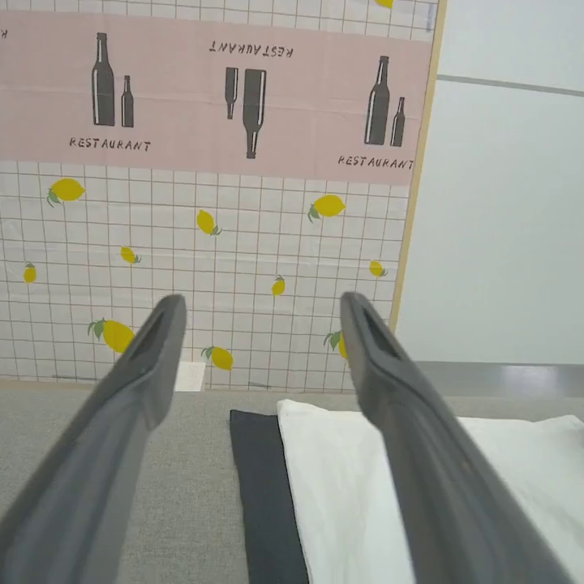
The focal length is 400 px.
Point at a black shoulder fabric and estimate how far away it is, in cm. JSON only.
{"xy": [270, 536], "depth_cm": 30.2}
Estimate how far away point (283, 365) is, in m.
1.036
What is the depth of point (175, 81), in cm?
83.9
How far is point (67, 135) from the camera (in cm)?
86.4
